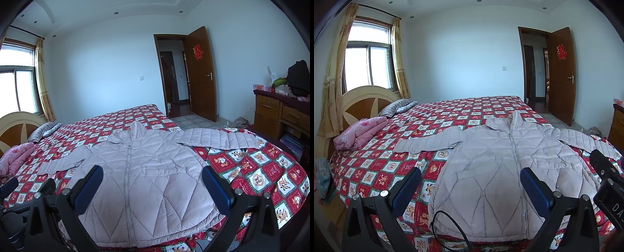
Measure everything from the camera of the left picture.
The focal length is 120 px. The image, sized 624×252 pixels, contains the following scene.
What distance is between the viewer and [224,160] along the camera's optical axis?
1.169ft

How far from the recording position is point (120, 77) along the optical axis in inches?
86.32

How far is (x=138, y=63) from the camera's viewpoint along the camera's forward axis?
2.160 m

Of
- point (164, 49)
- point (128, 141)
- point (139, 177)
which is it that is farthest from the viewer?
point (164, 49)

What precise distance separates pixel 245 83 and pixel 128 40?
7.628 ft

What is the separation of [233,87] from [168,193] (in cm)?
197.1

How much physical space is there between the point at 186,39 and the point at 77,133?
288.0 centimetres

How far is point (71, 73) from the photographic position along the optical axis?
188.4 centimetres

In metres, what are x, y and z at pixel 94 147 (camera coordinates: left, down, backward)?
(0.319, 0.086, -0.601)

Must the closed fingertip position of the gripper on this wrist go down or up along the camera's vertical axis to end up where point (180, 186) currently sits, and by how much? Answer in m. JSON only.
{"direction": "down", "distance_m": 0.095}

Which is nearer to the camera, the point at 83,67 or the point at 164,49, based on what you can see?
the point at 83,67

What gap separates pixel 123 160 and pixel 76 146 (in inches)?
19.67

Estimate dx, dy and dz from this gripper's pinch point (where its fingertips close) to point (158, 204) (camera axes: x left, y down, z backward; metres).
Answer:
(-0.015, 0.141, -0.125)

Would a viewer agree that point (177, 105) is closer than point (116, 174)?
No

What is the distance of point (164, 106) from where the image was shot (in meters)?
2.582

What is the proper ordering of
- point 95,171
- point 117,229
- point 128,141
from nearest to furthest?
point 95,171 < point 117,229 < point 128,141

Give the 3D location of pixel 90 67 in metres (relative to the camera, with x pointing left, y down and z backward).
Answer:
(1.277, -1.344, -1.964)

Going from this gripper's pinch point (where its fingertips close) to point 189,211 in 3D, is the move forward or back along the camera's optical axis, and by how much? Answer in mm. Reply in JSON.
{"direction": "forward", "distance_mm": 70}

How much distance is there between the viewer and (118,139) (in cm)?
61.7

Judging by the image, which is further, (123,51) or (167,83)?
(167,83)

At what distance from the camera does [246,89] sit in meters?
1.221

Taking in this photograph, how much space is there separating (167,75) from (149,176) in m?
4.052

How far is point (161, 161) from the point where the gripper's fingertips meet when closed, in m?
0.277

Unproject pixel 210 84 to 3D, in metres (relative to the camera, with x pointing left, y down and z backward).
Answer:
(-1.107, -0.902, -1.921)

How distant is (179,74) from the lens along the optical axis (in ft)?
12.581

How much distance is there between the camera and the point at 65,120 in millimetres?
2170

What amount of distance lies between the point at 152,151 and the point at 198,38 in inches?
97.19
